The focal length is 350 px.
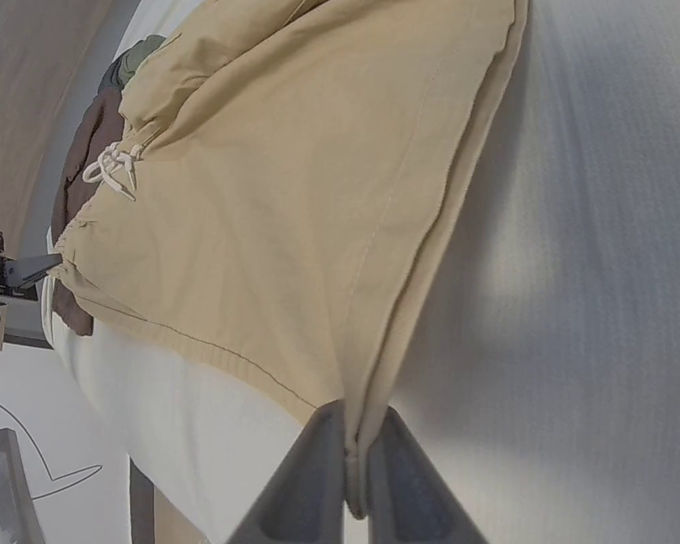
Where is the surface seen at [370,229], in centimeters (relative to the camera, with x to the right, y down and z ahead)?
(1.2, -1.6, 13.6)

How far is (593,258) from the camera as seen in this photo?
0.319 ft

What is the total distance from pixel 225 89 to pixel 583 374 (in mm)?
258

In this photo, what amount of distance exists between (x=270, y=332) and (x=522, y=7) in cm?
18.9

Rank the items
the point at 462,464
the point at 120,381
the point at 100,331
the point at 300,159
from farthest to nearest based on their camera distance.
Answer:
the point at 100,331 > the point at 120,381 > the point at 300,159 > the point at 462,464

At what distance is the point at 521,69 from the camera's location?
0.11 metres

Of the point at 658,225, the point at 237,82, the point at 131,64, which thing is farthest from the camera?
the point at 131,64

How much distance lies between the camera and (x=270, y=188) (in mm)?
190

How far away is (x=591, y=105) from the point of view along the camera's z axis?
98mm

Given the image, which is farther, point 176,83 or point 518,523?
point 176,83

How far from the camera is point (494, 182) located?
0.400ft

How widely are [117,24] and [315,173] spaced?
1.19 metres

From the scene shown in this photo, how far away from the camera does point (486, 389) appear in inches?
4.55

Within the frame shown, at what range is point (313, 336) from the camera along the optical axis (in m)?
0.15

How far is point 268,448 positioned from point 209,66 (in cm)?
25.4

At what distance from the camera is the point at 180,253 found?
0.24 metres

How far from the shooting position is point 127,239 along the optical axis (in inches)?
11.74

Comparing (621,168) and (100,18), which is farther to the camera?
(100,18)

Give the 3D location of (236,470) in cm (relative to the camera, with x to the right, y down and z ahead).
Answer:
(-6.2, 11.9, 19.6)

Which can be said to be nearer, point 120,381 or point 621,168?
point 621,168

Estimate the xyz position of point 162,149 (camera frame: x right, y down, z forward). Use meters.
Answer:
(-0.168, -0.110, 0.298)

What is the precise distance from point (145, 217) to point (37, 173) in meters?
0.80

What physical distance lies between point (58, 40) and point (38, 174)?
40.3 cm
